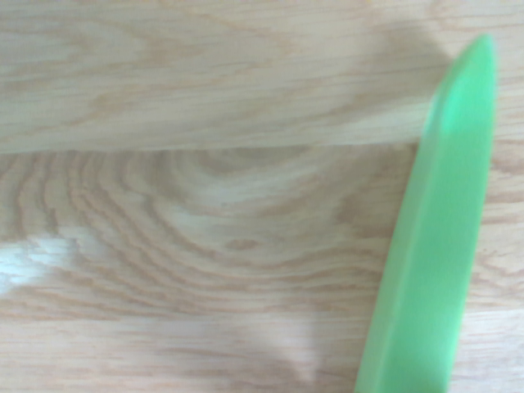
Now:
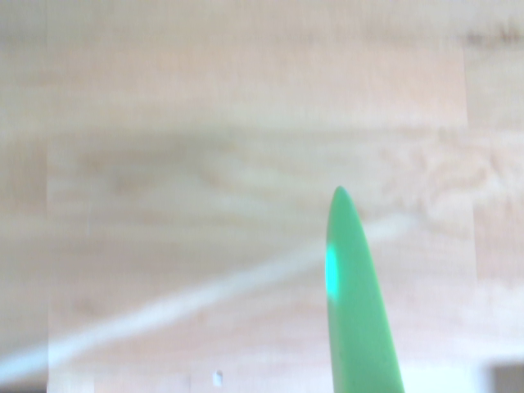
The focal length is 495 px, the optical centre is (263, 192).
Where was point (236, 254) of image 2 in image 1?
out of view
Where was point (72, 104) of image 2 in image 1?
out of view
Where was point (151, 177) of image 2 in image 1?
out of view
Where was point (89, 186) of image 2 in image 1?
out of view
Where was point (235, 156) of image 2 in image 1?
out of view
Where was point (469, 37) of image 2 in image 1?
out of view
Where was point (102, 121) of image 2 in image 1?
out of view
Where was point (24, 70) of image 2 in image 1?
out of view
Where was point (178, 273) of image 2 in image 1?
out of view
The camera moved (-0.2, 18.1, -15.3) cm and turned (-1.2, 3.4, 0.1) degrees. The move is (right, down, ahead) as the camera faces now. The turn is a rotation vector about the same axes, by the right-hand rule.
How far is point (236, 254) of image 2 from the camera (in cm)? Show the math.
Same point in image 1: out of view, so can't triangulate
Depth ≈ 28.8 cm
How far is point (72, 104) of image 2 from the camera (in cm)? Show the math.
Same point in image 1: out of view, so can't triangulate
Depth ≈ 28.8 cm
